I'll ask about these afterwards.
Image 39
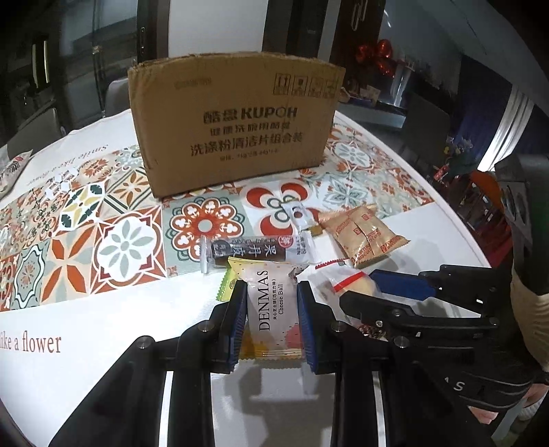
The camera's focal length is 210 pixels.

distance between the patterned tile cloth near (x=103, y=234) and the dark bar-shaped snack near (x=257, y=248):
18.2 cm
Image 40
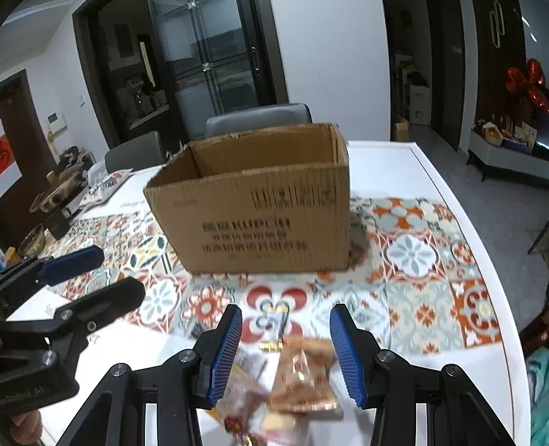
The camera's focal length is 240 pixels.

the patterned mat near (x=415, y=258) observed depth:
29.1 cm
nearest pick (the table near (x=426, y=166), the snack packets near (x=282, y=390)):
the snack packets
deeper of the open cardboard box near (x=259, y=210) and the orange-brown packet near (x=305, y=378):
the open cardboard box
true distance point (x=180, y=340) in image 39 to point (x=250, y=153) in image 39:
20.8 cm
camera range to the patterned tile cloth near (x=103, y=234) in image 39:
18.4 cm
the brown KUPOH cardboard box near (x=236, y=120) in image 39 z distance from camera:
18.9 cm
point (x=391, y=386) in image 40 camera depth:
5.5 cm
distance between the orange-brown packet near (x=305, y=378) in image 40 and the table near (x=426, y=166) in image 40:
53.0 cm
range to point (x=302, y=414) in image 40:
16.8 cm
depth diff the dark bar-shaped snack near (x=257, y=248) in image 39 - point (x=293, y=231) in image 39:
-3.8 cm
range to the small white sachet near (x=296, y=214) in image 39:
21.9 cm
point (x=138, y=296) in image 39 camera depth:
15.2 cm
